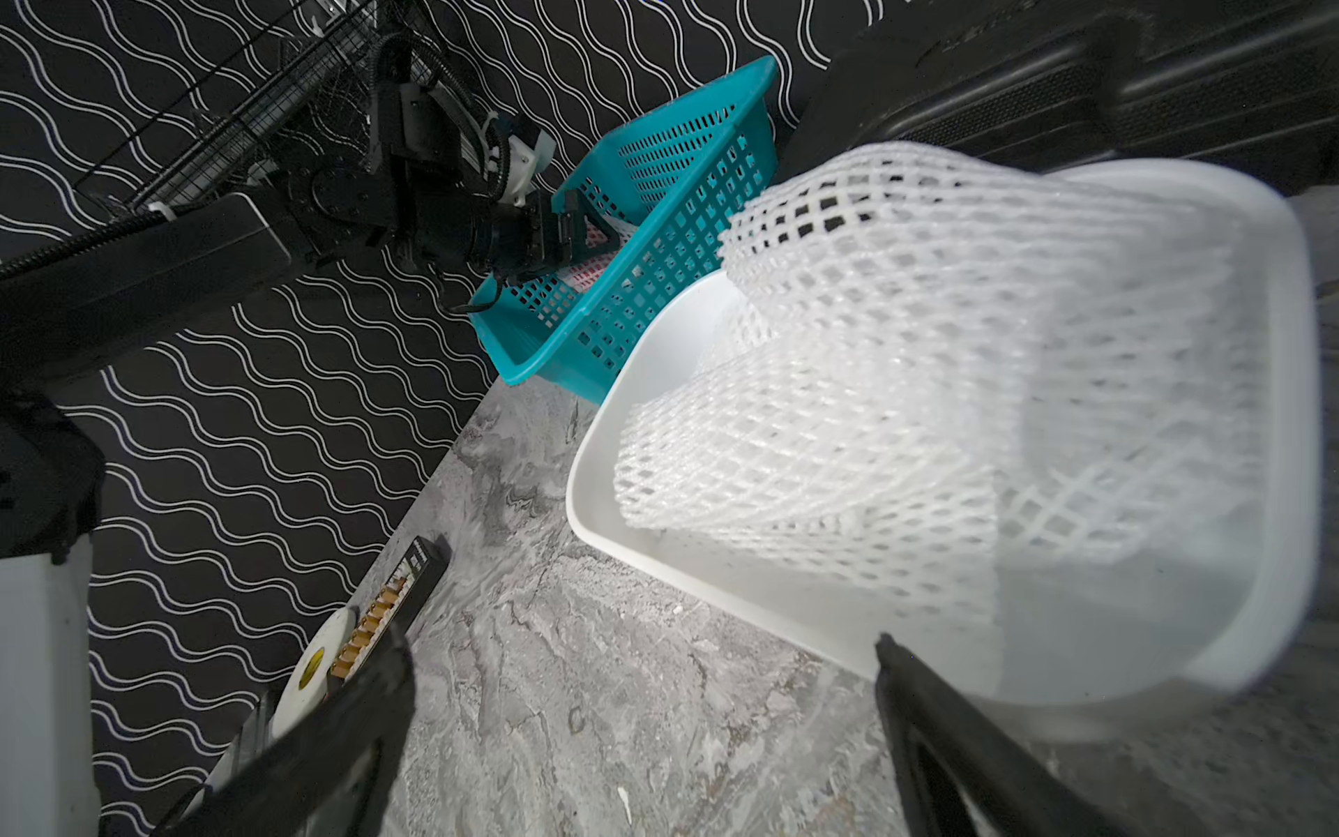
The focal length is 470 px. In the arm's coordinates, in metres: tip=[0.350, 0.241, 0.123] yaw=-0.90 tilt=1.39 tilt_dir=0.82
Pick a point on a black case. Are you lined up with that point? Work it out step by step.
Black case: pixel (1039, 85)
Going straight down, the gripper lands at: (870, 801)
Error right in the image ≈ 0.173 m
Error up in the image ≈ 0.199 m
Image right, in the arm's axes = (cos(yaw), sin(yaw)) = (cos(-0.90), sin(-0.90)) = (0.622, -0.783)
Image up, in the arm's axes = (-sin(yaw), cos(yaw)) = (0.783, 0.622)
Move = error right × image right + error up × image up = 0.173 × (0.622, -0.783) + 0.199 × (0.783, 0.622) = (0.263, -0.012) m
Target = tip + move = (0.350, 0.241) + (0.263, -0.012) = (0.613, 0.229) m
Distance to move = √(0.263² + (-0.012)²) = 0.263 m
Lined up (within 0.02 m)? 0.263 ≥ 0.02, so no
